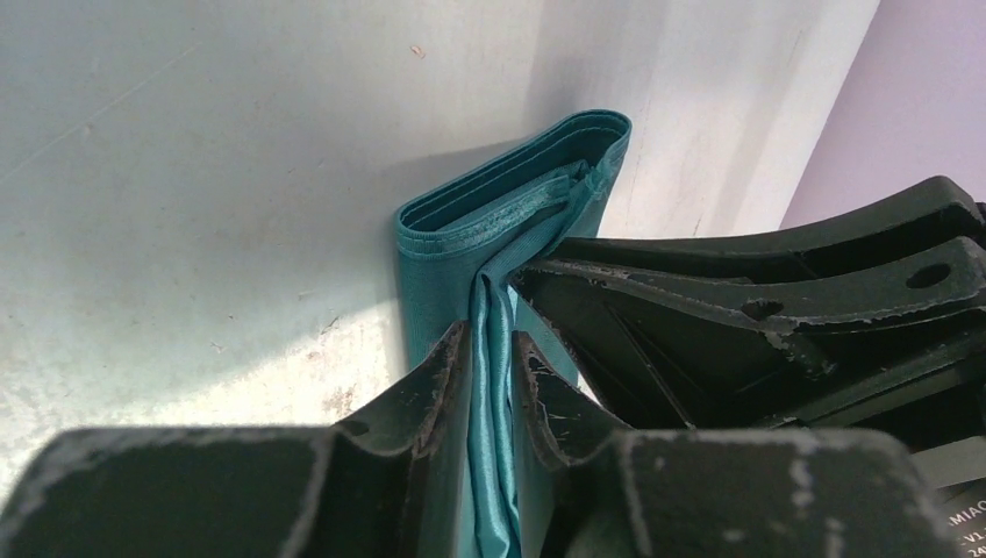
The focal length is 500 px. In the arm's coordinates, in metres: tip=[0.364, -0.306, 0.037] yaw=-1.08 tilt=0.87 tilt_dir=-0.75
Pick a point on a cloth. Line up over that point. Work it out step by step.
Cloth: pixel (494, 220)
Where the gripper would land: (460, 322)
Gap right in the image ~ 0.014 m
Gap up in the image ~ 0.031 m
Image right, in the arm's axes = (cos(yaw), sin(yaw)) = (cos(-1.08), sin(-1.08)) = (0.471, -0.882)
Image up, in the arm's axes = (-sin(yaw), cos(yaw)) = (0.882, 0.471)
Move = gap right * image right + gap up * image up = 0.014 * (0.471, -0.882) + 0.031 * (0.882, 0.471) = (0.034, 0.002) m
Target = tip + move = (0.364, -0.306) + (0.034, 0.002) = (0.398, -0.304) m
Distance to move = sqrt(0.034**2 + 0.002**2) = 0.034 m
Lined up already (within 0.02 m)? 0.034 >= 0.02, so no
